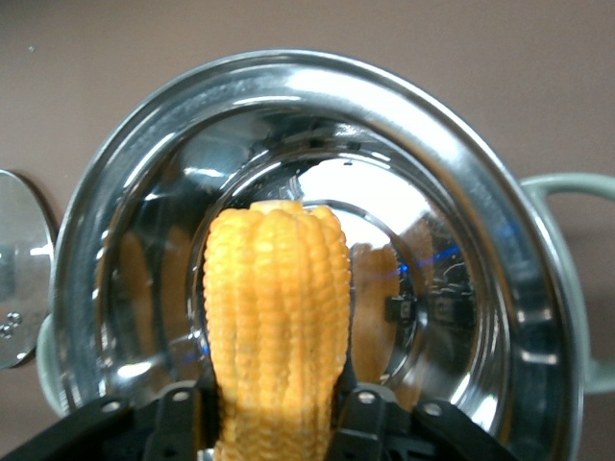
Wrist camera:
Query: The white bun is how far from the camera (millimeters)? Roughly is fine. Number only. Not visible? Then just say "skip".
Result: skip
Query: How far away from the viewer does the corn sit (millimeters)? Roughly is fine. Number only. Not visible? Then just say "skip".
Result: 116
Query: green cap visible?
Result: No
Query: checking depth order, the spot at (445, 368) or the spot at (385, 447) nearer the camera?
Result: spot at (385, 447)
